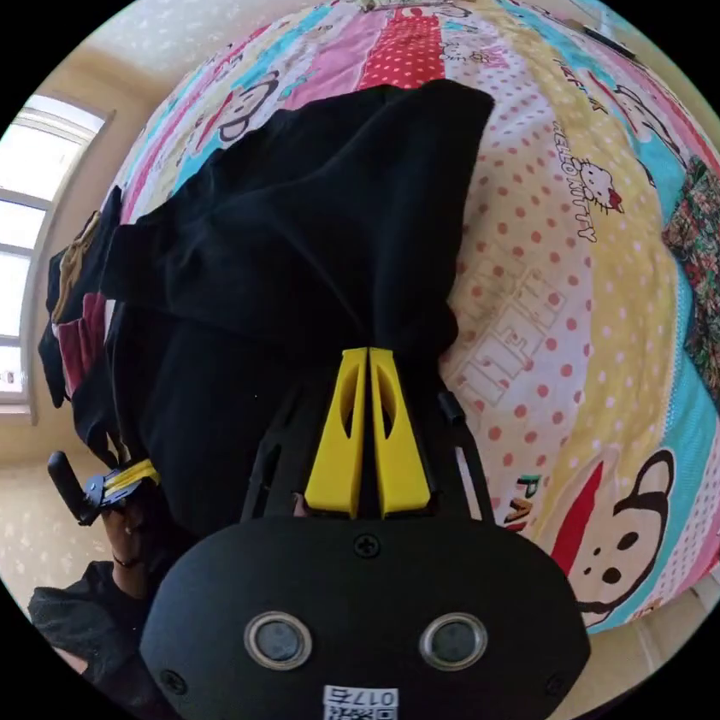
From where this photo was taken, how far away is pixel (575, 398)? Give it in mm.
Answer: It's roughly 118 millimeters from the lens.
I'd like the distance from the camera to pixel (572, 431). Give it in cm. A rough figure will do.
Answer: Pixel (572, 431) sits about 12 centimeters away.
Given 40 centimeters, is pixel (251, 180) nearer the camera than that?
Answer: yes
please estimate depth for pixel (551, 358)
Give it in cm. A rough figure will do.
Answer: 13 centimeters, roughly.
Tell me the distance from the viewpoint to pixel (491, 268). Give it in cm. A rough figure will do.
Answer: 14 centimeters.
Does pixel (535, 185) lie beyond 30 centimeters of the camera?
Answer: no
